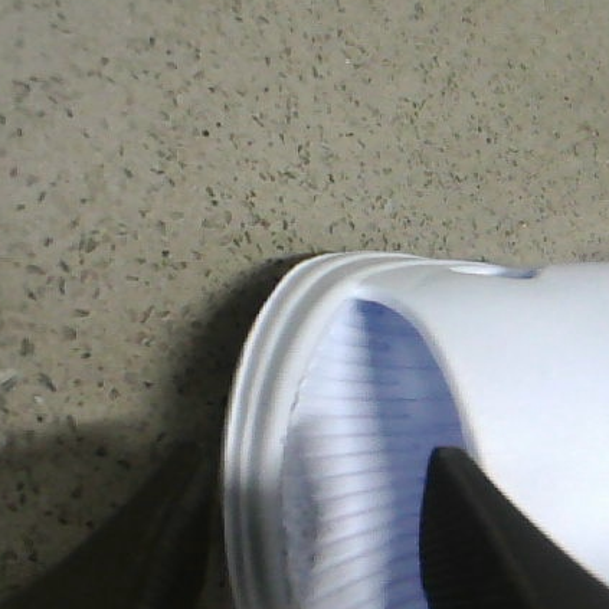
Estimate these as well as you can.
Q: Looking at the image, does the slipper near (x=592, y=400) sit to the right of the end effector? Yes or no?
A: Yes.
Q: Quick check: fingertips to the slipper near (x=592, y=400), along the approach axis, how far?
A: 1.6in.
